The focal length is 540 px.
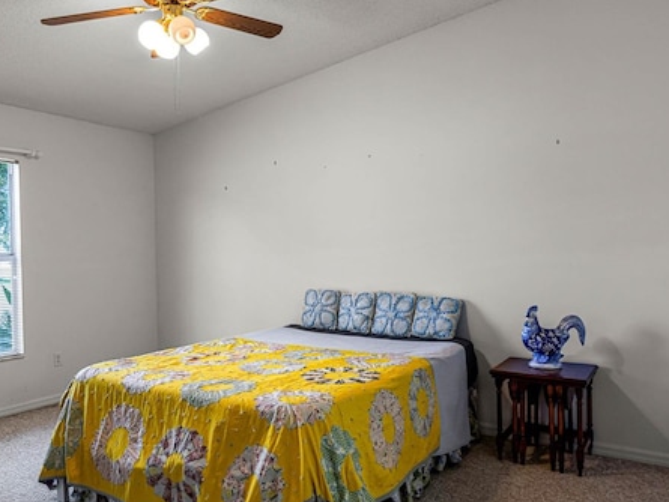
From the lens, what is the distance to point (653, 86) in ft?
10.1

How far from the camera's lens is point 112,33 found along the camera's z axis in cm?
328

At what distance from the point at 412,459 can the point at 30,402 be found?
10.6 ft

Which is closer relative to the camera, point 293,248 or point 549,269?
point 549,269

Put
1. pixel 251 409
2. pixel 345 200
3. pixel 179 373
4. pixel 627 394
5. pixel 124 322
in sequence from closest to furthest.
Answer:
1. pixel 251 409
2. pixel 179 373
3. pixel 627 394
4. pixel 345 200
5. pixel 124 322

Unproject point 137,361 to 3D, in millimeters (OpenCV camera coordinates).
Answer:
(-1031, 578, 2725)

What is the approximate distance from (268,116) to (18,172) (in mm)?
2059

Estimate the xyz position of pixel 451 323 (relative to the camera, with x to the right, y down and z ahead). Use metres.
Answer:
(0.75, 0.47, 3.53)

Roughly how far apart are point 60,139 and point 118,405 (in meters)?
2.95

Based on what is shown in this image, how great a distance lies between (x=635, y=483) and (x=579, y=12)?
2605 millimetres

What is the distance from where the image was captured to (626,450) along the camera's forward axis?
123 inches

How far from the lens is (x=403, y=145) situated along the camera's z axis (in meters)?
3.90

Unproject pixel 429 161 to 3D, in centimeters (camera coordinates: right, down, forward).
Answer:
(65, -62, 380)

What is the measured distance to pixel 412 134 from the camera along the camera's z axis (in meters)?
3.87

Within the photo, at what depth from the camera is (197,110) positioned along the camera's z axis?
479 centimetres

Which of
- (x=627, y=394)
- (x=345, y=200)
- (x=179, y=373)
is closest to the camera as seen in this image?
(x=179, y=373)

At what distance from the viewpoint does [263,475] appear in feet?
6.10

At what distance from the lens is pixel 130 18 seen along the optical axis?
3.16m

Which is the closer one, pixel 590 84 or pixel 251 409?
pixel 251 409

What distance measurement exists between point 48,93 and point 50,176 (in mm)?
708

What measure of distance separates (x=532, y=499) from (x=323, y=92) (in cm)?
311

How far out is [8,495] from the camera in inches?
103

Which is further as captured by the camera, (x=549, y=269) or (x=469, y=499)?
(x=549, y=269)
